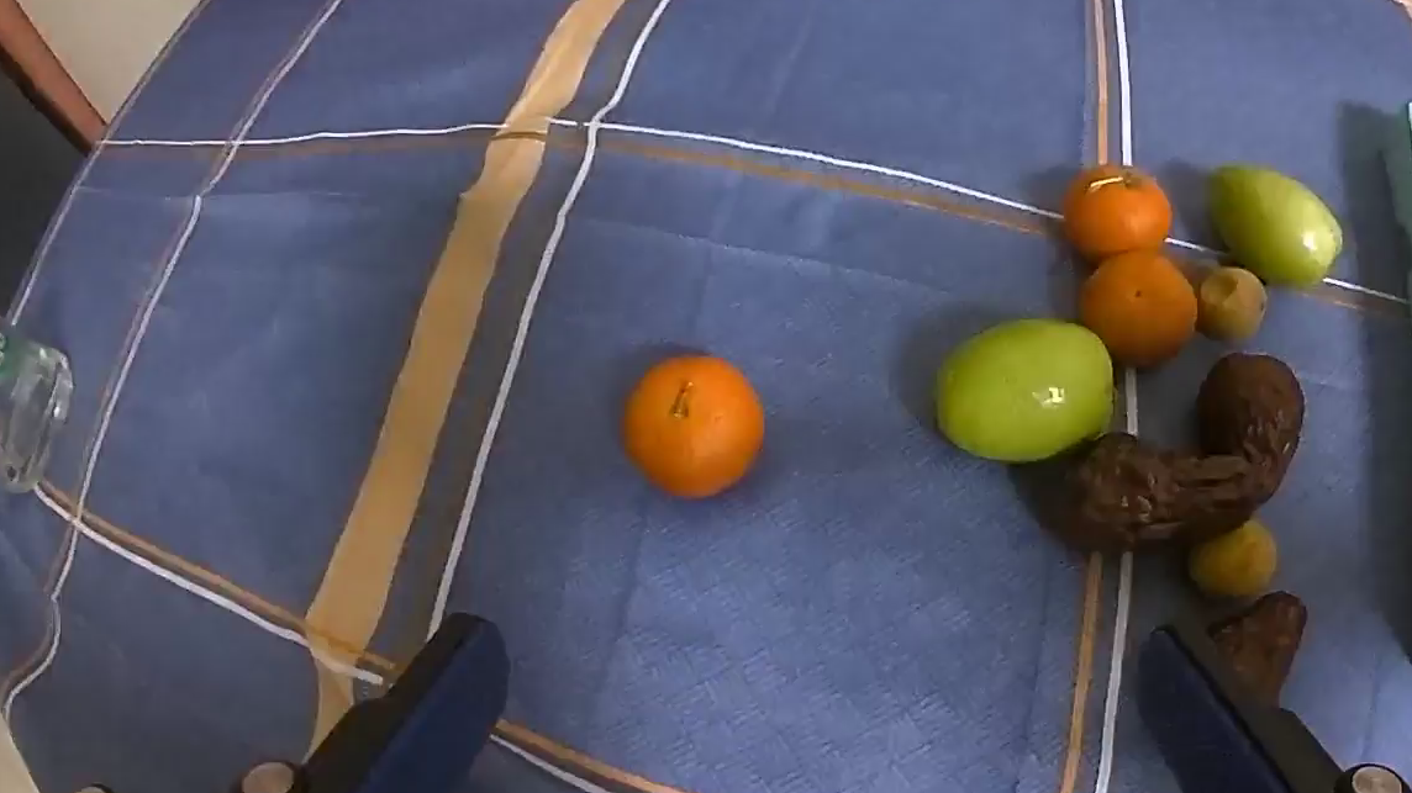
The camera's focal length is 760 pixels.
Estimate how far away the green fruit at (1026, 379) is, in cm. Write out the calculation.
Actual size ~ 3.7 cm
Edges: (1026, 320), (1026, 461)
Size in pixels = 461 - 320 = 141 px
Distance from the camera = focal length * actual size / size in pixels = 760 * 3.7 / 141 = 19.9 cm
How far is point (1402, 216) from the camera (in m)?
0.23
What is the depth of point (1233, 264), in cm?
23.3
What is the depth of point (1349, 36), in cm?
27.5
